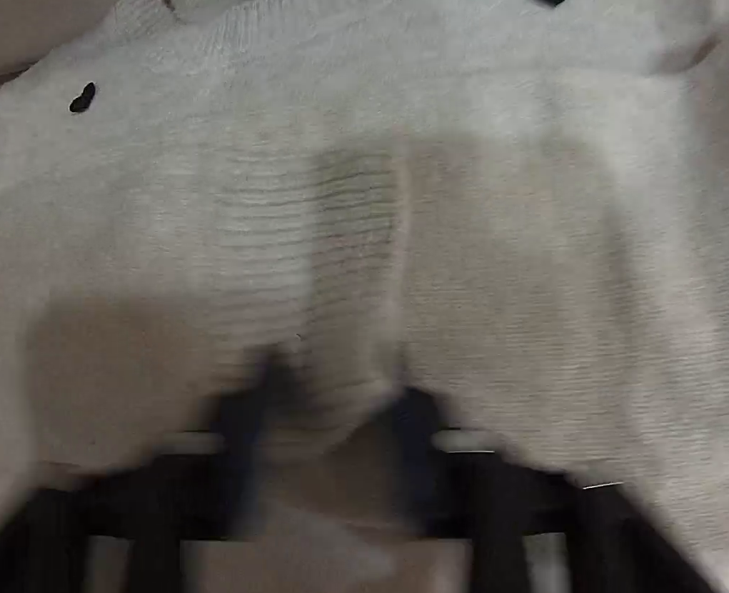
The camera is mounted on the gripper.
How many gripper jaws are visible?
Two jaws
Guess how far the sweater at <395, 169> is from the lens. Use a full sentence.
From the lens, the sweater at <395, 169> is about 11.7 cm away.
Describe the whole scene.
A pale knitted garment, with a ribbed section near the middle, fills most of the view. Two dark gripper jaws reach in from the bottom, blurred and close to the fabric. Shadows fall across the knit, and a small black mark or object shows at the upper left.
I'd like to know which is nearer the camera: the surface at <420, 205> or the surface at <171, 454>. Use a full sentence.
The nearer to the camera, of the surface at <420, 205> and the surface at <171, 454>, is the surface at <171, 454>.
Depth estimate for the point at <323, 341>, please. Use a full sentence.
The point at <323, 341> sits 11.3 cm from the camera.
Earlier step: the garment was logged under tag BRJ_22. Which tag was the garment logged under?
The garment was logged under tag BRJ_22.
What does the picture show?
A dark two-jaw gripper is held close to a pale knitted garment with a ribbed section.
